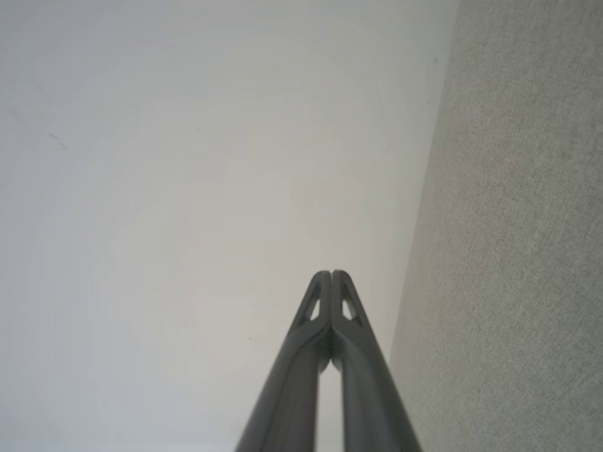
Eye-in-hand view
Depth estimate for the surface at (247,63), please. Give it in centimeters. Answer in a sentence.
From the lens, the surface at (247,63) is about 56.2 cm away.
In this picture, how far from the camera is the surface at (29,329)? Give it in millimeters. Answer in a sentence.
The range from the camera to the surface at (29,329) is 712 mm.
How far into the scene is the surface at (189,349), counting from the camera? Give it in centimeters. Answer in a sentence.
Looking through the camera, the surface at (189,349) is about 72.3 cm away.
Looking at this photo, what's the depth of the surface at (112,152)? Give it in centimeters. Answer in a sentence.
The surface at (112,152) is at a depth of 60.2 cm.
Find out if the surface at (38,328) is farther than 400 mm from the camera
Yes.
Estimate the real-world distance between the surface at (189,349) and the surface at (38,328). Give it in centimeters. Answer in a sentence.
The distance separating the surface at (189,349) and the surface at (38,328) is roughly 33.6 cm.
